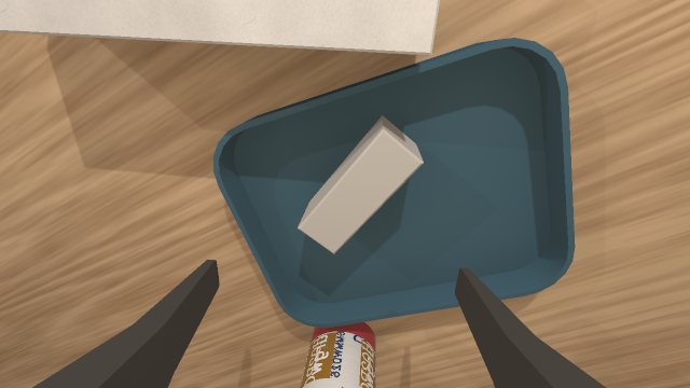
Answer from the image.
Q: So is the block at pixel (360,185) further from the camera than 9.1 inches, would you say?
A: No
Q: How far is it from the spot at (592,64) over to the tray at pixel (442,213)? A rough figure will do. Reply in plain English.
A: ~4 inches
Q: what depth is the spot at (483,106) at
A rough figure will do. Reply in plain English.
A: I'd say 6 inches.
Q: i need the depth for the tray at pixel (442,213)
A rough figure will do. Reply in plain English.
A: Maybe 7 inches.
Q: what's the gap in depth from the spot at (331,78) to the spot at (262,356)
A rough figure will do. Reply in plain English.
A: 4 inches, approximately.
Q: which of the spot at (472,362) and the spot at (363,204) does the camera see from farther away
Reply in plain English.
A: The spot at (472,362) is further.
Q: What's the z-distance of the spot at (318,213) from the camera? A rough figure will do. Reply in plain English.
A: It's 6 inches away.
